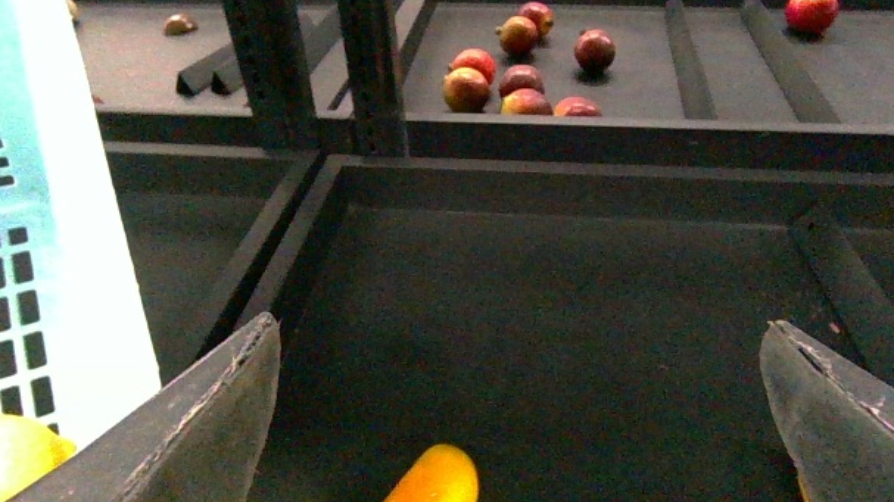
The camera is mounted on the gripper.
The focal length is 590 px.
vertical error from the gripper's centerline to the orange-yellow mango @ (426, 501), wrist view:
35 centimetres down
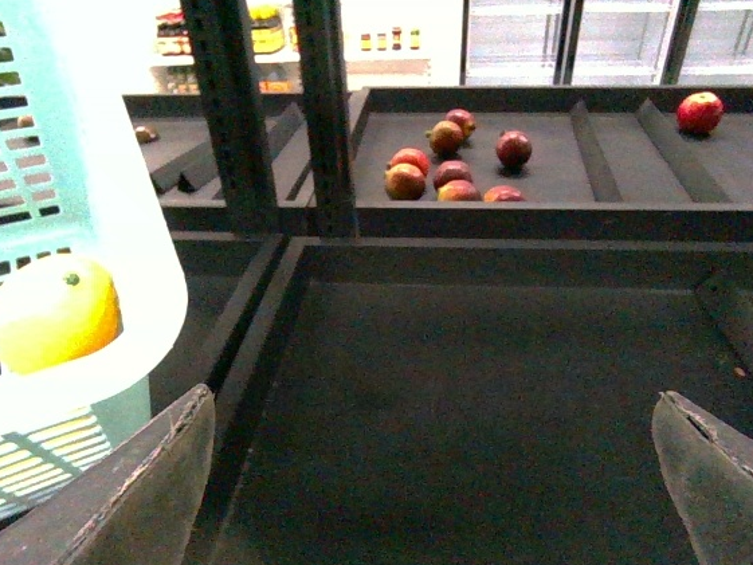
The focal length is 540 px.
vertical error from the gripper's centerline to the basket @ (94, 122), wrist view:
1 centimetre up
